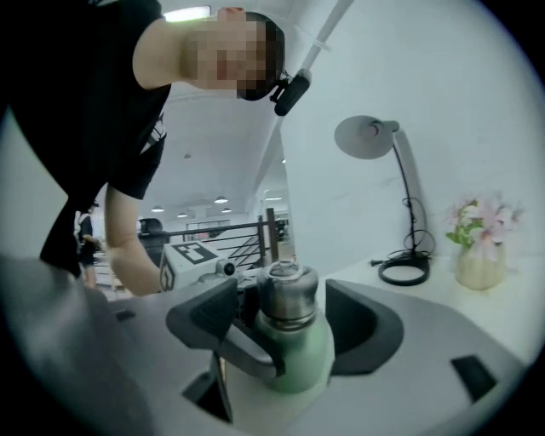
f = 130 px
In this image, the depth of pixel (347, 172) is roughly 2 ft.
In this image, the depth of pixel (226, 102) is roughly 5 ft.
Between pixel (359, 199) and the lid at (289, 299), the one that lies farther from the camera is pixel (359, 199).
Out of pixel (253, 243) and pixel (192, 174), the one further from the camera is pixel (192, 174).
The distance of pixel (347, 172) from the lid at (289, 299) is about 2 ft.
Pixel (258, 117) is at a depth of 7 ft.
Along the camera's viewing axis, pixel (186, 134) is 7 ft out.
